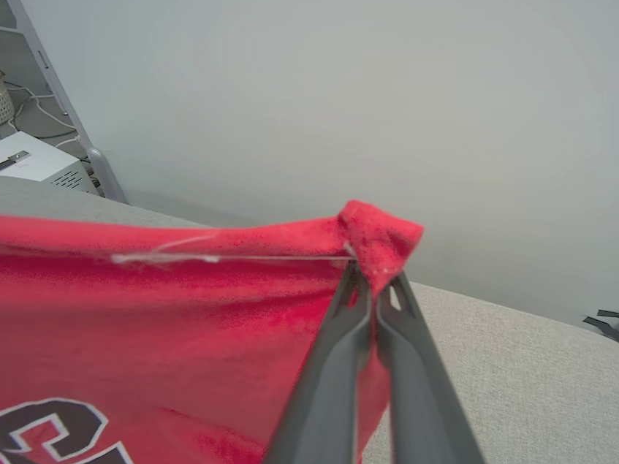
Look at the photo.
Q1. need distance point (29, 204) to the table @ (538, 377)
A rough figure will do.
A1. 69 centimetres

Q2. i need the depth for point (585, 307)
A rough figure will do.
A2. 60 centimetres

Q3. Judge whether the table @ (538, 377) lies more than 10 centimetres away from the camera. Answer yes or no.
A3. yes

